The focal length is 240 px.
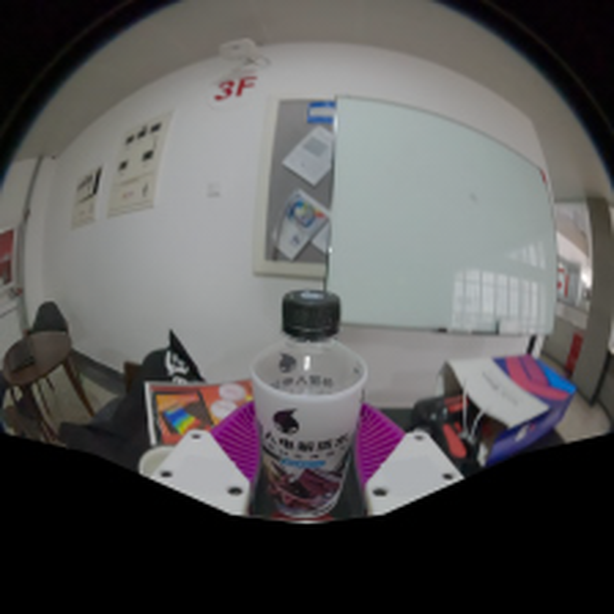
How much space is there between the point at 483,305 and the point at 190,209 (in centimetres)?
148.7

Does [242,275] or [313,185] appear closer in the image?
[313,185]

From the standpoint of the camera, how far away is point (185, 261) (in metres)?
1.23

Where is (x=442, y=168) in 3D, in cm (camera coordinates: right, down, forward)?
(50.2, -51.1, 67.2)

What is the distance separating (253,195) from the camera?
3.679ft

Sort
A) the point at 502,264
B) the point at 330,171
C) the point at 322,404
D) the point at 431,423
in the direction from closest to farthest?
the point at 322,404 → the point at 431,423 → the point at 502,264 → the point at 330,171

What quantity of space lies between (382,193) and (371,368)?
0.89 m

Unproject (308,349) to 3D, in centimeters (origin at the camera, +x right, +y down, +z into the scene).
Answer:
(0.0, 2.0, 10.9)

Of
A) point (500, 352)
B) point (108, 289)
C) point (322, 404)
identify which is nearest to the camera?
point (322, 404)

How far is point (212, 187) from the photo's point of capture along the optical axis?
3.674 ft

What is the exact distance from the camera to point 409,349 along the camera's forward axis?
3.925 feet

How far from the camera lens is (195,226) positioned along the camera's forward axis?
3.857 feet

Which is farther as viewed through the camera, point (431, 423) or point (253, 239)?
point (253, 239)

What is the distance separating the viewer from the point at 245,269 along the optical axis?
3.976 feet

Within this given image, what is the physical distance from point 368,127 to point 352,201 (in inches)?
13.08

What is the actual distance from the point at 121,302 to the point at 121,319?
0.13 meters

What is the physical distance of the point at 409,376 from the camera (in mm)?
1229

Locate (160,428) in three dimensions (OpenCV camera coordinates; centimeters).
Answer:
(-27.8, 23.2, 34.3)

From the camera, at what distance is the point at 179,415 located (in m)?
0.40

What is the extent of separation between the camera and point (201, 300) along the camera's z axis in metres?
1.27

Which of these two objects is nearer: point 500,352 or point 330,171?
point 330,171

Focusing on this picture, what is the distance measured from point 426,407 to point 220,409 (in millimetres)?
423

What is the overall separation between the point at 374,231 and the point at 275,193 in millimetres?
611
